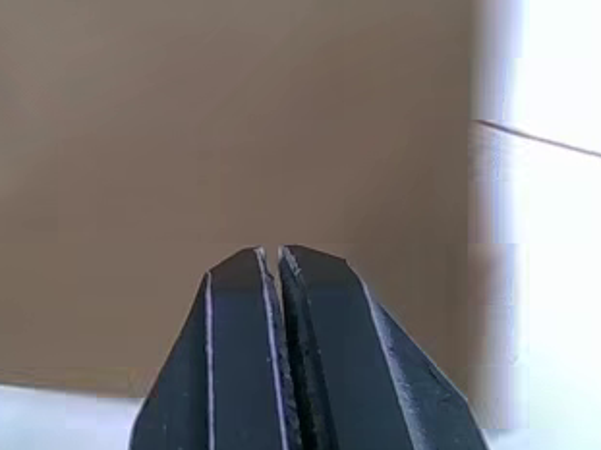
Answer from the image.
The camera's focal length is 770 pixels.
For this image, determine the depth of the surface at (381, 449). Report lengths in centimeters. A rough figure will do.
6
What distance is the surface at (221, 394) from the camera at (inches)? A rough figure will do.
3
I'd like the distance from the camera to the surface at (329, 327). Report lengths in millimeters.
74
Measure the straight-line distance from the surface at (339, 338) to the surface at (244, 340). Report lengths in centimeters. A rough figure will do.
1
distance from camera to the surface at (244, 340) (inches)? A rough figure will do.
3
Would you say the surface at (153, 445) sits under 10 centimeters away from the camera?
Yes
